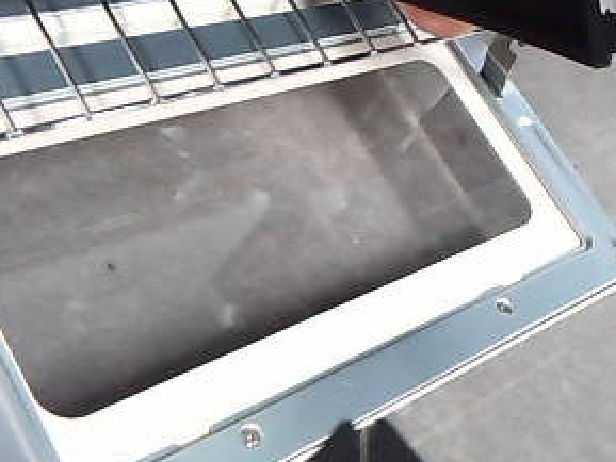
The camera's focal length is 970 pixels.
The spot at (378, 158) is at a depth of 17 inches.
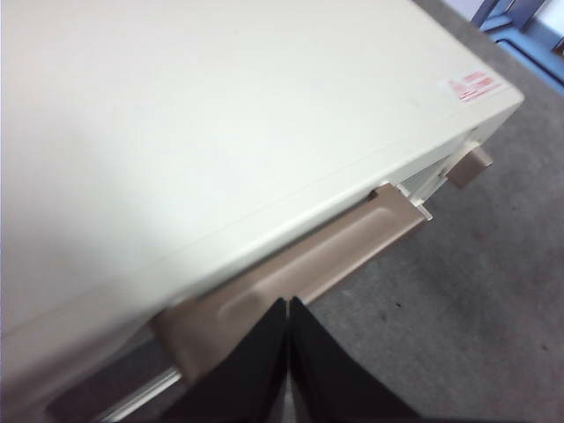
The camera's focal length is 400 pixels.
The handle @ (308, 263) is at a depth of 7 inches.
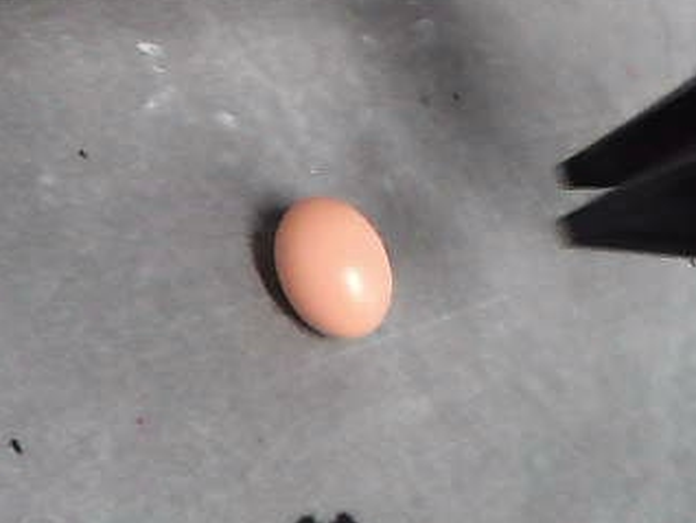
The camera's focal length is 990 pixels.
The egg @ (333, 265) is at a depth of 15 inches.
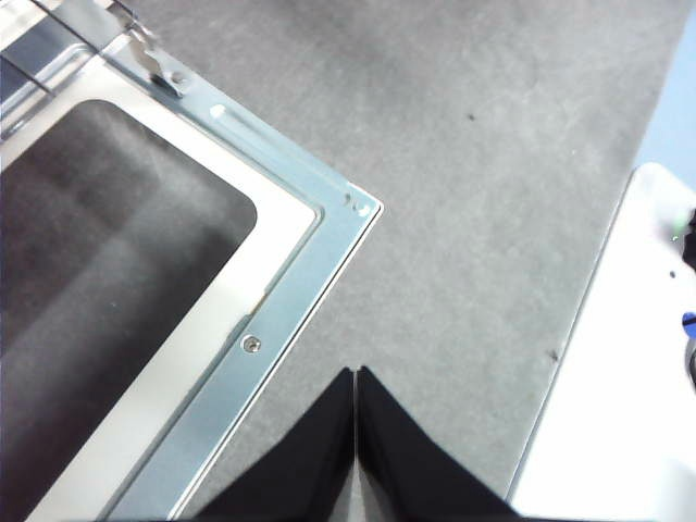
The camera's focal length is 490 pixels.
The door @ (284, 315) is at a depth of 8 inches.
